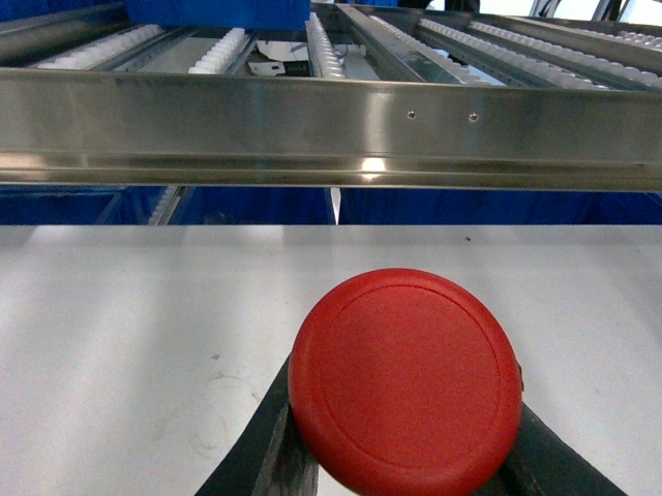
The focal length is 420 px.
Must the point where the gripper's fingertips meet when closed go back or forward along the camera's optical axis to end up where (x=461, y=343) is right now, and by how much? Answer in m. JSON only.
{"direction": "back", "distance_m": 0.032}

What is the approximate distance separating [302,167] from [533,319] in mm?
263

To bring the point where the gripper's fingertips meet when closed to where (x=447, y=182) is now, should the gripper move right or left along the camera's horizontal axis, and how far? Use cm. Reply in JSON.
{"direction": "right", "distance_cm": 9.7}

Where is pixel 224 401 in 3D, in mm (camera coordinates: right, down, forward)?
(-87, 109, 317)

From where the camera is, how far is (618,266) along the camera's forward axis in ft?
1.534

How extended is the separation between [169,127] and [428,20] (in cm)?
106.5

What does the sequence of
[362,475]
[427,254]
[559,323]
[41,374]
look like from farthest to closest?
[427,254] > [559,323] > [41,374] > [362,475]

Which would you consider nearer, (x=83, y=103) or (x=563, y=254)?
(x=83, y=103)

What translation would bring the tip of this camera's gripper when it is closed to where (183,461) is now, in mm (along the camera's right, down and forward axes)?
(-114, 116, 184)

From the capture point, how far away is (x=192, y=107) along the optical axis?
33.9 cm

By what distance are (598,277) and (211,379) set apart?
40.8cm

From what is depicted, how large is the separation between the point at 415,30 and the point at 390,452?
1.303 metres

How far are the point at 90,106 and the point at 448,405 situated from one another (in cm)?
37.2

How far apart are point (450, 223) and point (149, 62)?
593mm

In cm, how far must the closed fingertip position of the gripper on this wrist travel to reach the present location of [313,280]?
31.6

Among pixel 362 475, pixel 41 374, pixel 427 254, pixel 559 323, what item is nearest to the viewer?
pixel 362 475

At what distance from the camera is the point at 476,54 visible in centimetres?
81.2

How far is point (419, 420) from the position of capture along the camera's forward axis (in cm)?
6.3

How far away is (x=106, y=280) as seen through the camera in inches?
15.64

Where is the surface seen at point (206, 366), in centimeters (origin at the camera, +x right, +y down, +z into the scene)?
(-10.7, 8.8, 33.8)

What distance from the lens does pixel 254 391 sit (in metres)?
0.325

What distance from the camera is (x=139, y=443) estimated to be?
0.955 ft

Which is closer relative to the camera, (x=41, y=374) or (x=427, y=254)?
(x=41, y=374)

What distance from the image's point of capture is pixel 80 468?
0.277 metres

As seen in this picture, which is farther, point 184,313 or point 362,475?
point 184,313

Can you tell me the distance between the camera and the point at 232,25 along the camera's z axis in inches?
29.98

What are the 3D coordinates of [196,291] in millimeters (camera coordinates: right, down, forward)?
(-135, 32, 394)
